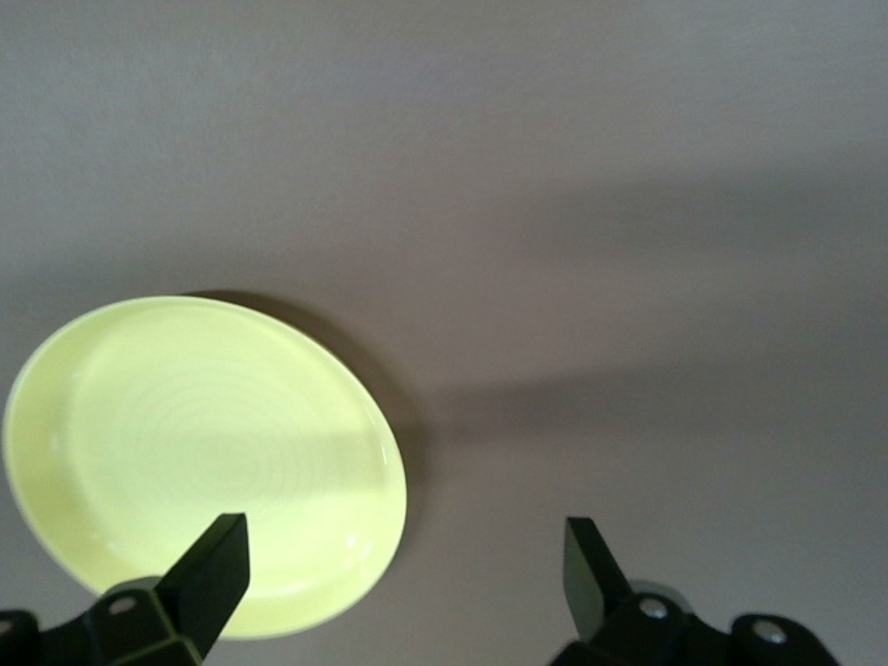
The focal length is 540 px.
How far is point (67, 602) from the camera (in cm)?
29.9
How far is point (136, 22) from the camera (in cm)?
20.1
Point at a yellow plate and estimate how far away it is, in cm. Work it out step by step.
Pixel: (201, 458)
Edges: (10, 395), (402, 530)
Size in pixels = √((402 - 10)² + (530 - 395)²) = 415 px
Physical size ≈ 18.7 cm
Depth = focal length × physical size / size in pixels = 540 × 18.7 / 415 = 24.3 cm
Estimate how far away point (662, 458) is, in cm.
25.7
